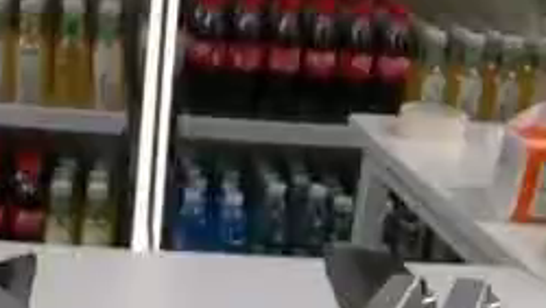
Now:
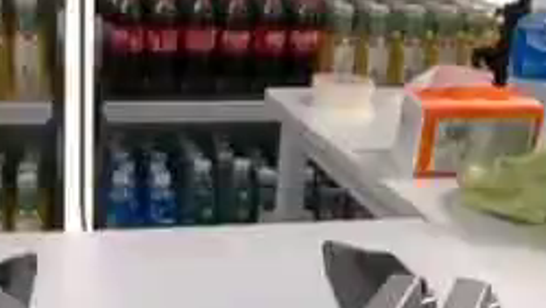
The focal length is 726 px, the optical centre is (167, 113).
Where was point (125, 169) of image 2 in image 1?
[197, 186]
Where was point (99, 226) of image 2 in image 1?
[166, 241]
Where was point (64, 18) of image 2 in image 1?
[146, 29]
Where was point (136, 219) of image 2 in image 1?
[205, 238]
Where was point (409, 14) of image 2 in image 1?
[507, 46]
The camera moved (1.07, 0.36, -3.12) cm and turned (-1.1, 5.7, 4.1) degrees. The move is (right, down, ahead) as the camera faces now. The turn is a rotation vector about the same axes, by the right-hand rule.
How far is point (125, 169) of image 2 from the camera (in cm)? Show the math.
Same point in image 1: (197, 186)
Lens distortion: small
Without the rotation = (197, 186) rotated by (1.1, -5.7, -4.1) degrees = (129, 172)
Shift in x = 129 - 125 = 4 px, too small to triangulate
Depth by eye: about 147.4 cm
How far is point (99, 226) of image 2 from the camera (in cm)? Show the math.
Same point in image 1: (166, 241)
Lens distortion: small
Without the rotation = (166, 241) rotated by (1.1, -5.7, -4.1) degrees = (102, 230)
Shift in y = 230 - 226 = 4 px, too small to triangulate
Depth by eye: about 137.7 cm
